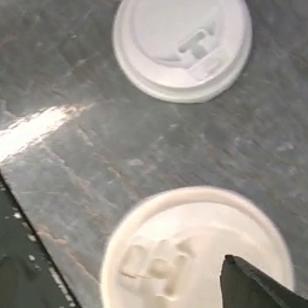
What is the depth value of the spot at pixel [226, 116]?
=> 0.33 m.
Work out how far the takeout coffee seen at [198, 278] is from the camera's viewpoint.
=> 0.21 m.
Distance of the loose flat lid seen at [181, 30] from camera < 0.7 m? Write 1 for yes and 0 for no.
=> 1
